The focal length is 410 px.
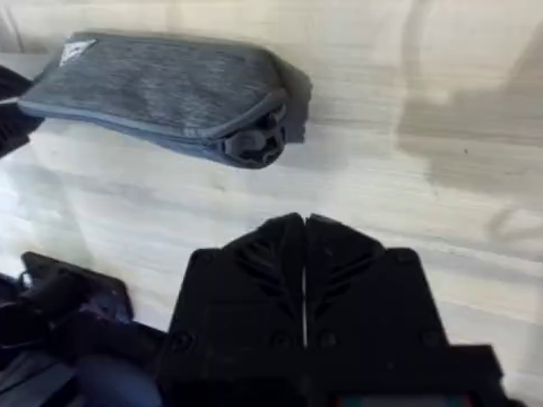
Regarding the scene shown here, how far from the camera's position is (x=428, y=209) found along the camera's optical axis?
0.316m

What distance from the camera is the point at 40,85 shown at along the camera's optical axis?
335 millimetres

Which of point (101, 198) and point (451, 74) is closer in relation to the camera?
point (451, 74)

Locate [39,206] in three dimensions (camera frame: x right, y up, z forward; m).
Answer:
(-0.312, -0.004, 0.582)

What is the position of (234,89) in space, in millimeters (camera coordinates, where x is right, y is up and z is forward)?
(-25, 78, 287)

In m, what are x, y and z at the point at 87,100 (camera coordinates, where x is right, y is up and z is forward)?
(-0.132, 0.075, 0.309)

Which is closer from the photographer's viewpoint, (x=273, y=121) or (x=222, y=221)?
(x=273, y=121)

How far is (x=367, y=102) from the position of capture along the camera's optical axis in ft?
0.983

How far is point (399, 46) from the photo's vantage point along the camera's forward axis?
271 mm

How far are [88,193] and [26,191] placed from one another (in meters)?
0.126

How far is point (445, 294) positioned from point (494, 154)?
132mm

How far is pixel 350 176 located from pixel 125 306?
0.390 metres

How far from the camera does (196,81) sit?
29.3 centimetres

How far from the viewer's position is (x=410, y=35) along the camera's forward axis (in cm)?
26.5

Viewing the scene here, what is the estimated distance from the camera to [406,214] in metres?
0.326

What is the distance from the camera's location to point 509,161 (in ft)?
0.887

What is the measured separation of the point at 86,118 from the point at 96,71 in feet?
0.120

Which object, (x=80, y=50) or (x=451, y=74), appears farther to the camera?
(x=80, y=50)

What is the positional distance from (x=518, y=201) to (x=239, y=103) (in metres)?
0.207

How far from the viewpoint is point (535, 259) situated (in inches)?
11.53

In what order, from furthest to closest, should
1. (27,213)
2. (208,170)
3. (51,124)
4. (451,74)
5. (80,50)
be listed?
(27,213) → (51,124) → (208,170) → (80,50) → (451,74)

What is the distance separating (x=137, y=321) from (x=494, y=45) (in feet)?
1.802

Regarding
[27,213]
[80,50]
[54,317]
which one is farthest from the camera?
[27,213]
